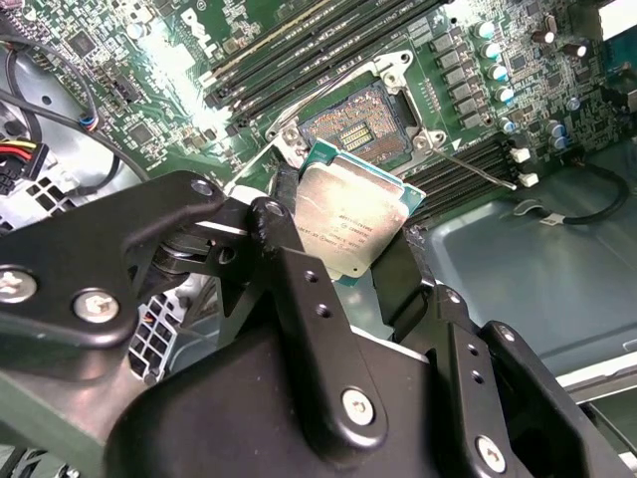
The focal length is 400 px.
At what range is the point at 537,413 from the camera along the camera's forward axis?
91mm

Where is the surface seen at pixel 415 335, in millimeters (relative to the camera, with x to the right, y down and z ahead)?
(28, 28, 112)

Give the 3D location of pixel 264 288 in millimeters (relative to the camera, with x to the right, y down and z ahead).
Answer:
(-12, 12, 91)

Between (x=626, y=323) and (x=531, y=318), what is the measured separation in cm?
3.9

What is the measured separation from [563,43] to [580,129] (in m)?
0.058

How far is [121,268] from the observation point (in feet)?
0.233

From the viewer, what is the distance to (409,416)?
0.076 metres

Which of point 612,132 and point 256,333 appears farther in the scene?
point 612,132

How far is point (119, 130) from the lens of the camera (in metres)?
0.257

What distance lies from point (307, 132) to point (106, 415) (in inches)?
8.52

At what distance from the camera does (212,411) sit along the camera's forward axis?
60mm

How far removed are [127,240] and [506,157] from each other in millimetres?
251

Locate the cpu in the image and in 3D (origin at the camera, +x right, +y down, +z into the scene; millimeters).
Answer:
(349, 214), at (12, -8, 144)

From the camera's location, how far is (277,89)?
24.0 centimetres

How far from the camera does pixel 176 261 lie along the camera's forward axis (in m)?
0.108

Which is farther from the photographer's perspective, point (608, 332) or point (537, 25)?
point (537, 25)

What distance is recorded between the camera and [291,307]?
79 millimetres

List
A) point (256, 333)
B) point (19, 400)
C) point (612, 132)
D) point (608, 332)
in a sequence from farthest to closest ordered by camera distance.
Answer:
point (612, 132) → point (608, 332) → point (256, 333) → point (19, 400)
